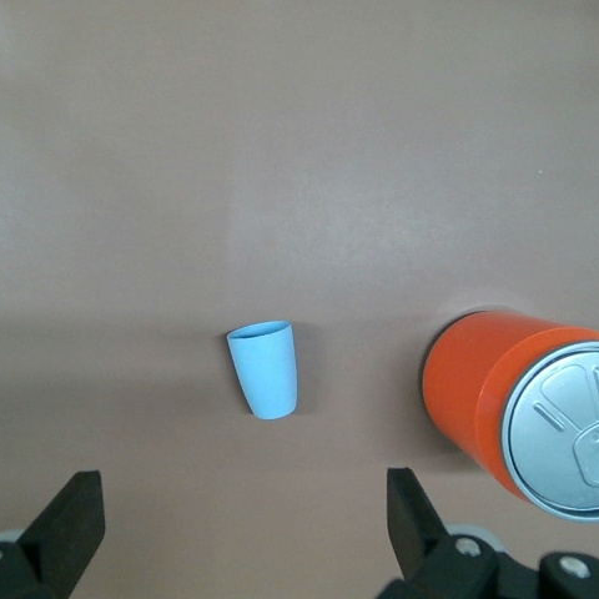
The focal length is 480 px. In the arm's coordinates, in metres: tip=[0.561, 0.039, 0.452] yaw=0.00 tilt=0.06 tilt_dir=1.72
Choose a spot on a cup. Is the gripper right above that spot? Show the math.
Cup: at (262, 346)
Going straight down, the gripper lands at: (268, 333)
Error right in the image ≈ -0.006 m
Error up in the image ≈ -0.015 m
Image right, in the arm's axes = (cos(yaw), sin(yaw)) = (cos(0.00), sin(0.00)) = (1.000, 0.000)
Image up, in the arm's axes = (-sin(yaw), cos(yaw)) = (0.000, 1.000)
Move = error right × image right + error up × image up = -0.006 × (1.000, 0.000) + (-0.015) × (0.000, 1.000) = (-0.006, -0.015) m
Goal = tip + move = (0.561, 0.039) + (-0.006, -0.015) = (0.555, 0.024) m
Distance to move = √((-0.006)² + (-0.015)²) = 0.016 m
Lined up (within 0.02 m)? 0.016 < 0.02, so yes
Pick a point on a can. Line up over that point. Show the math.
Can: at (558, 408)
Going straight down, the gripper lands at: (268, 333)
Error right in the image ≈ 0.258 m
Error up in the image ≈ -0.053 m
Image right, in the arm's axes = (cos(yaw), sin(yaw)) = (cos(0.00), sin(0.00)) = (1.000, 0.000)
Image up, in the arm's axes = (-sin(yaw), cos(yaw)) = (0.000, 1.000)
Move = error right × image right + error up × image up = 0.258 × (1.000, 0.000) + (-0.053) × (0.000, 1.000) = (0.258, -0.053) m
Goal = tip + move = (0.561, 0.039) + (0.258, -0.053) = (0.819, -0.014) m
Distance to move = √(0.258² + (-0.053)²) = 0.263 m
Lined up to begin with (within 0.02 m)? 0.263 ≥ 0.02, so no
